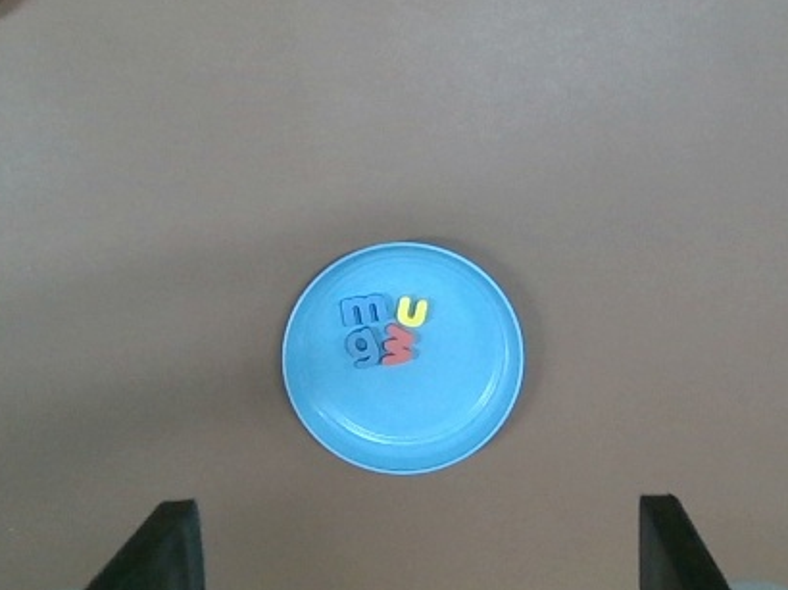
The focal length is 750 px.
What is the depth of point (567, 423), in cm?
64.8
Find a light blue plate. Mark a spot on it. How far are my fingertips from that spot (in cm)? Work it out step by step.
Where the fingertips would meet: pixel (422, 508), depth ~ 16.4 cm
Light blue plate: pixel (400, 387), depth ~ 63.1 cm
Forward = object depth - fingertip depth = 63.1 - 16.4 = 46.7 cm
Right of the fingertips ~ -4.9 cm
Down from the fingertips ~ 6.7 cm
Straight-line distance = sqrt(forward**2 + right**2 + down**2) = sqrt(46.7**2 + (-4.9)**2 + 6.7**2) = 47.4 cm
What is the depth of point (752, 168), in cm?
61.9
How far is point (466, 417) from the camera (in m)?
0.634
